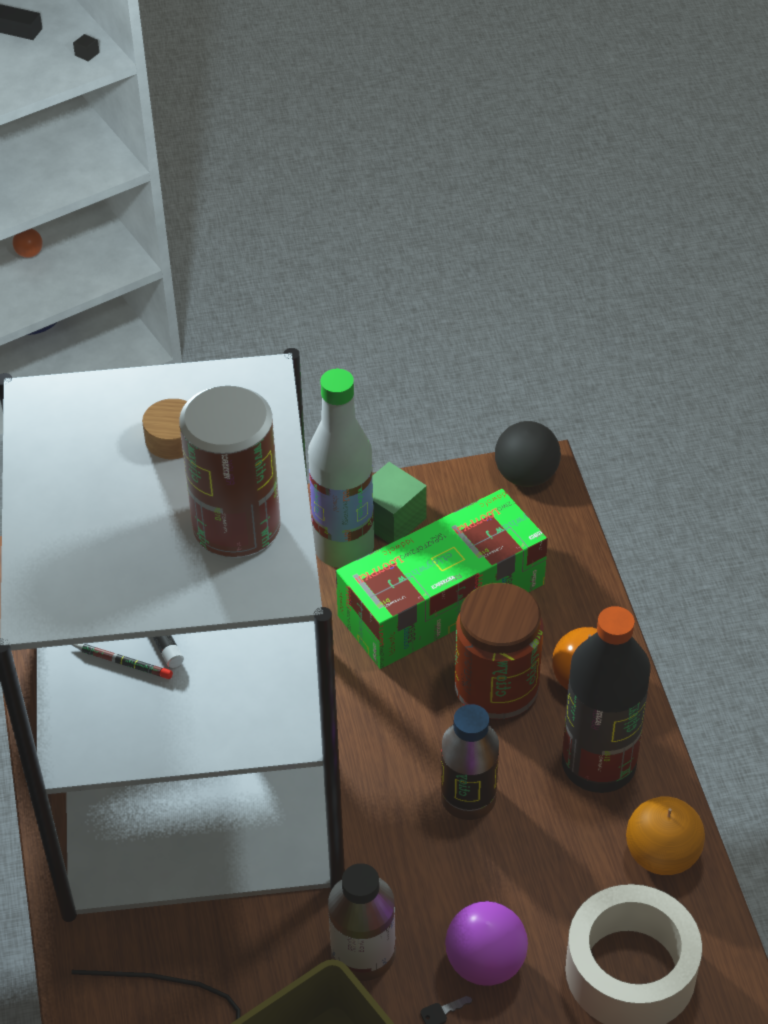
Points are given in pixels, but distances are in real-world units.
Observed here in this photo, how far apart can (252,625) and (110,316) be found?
1.707 meters

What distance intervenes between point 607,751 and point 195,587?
0.461 metres

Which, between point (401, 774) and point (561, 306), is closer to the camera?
point (401, 774)

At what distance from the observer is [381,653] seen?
74.18 inches

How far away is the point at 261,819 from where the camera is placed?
1.785 metres

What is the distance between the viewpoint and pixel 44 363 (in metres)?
3.028

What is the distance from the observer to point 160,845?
1.769 metres

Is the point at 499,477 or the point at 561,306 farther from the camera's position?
the point at 561,306

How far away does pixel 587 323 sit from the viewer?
3.092m

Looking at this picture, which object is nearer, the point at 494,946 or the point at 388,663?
the point at 494,946

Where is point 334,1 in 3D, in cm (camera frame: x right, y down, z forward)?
(-9.0, -92.5, 365.4)

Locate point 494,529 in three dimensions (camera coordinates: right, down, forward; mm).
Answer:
(105, 17, 1922)

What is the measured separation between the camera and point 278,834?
1775mm

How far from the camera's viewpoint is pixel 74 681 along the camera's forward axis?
1656 millimetres

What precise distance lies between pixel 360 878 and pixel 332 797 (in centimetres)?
6.8

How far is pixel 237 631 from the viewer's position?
66.46 inches

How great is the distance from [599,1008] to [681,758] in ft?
0.904
